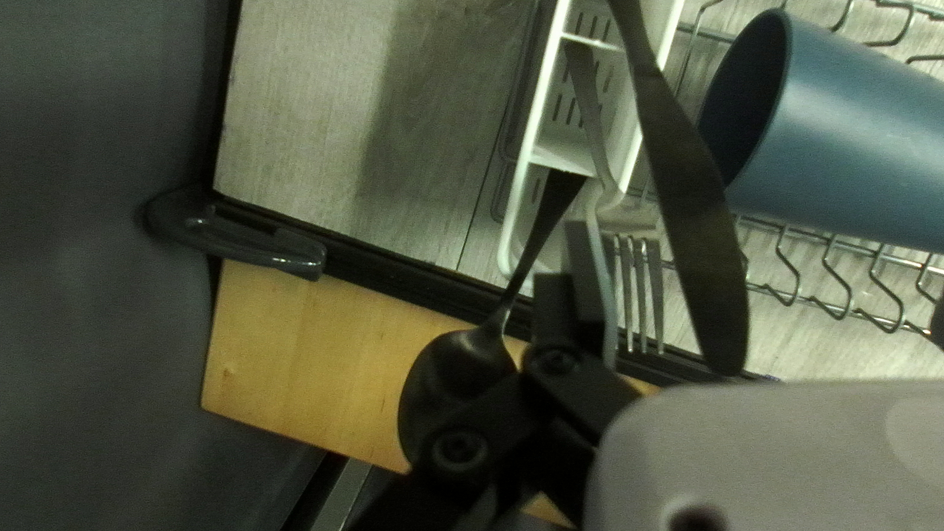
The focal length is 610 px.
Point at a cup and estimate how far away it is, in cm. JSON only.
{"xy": [868, 153], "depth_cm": 23.6}
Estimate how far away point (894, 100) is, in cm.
23.3
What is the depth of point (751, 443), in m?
0.073
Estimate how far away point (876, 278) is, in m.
0.349
